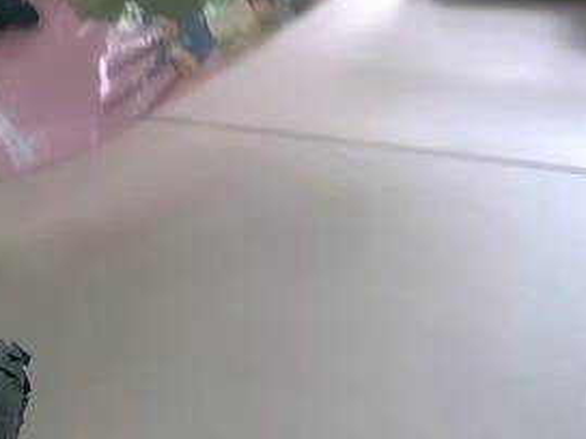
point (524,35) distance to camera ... 44.5 centimeters.
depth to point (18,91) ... 27.5 centimeters.
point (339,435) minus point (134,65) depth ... -6.4 centimeters.
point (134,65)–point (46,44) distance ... 3.0 centimeters.
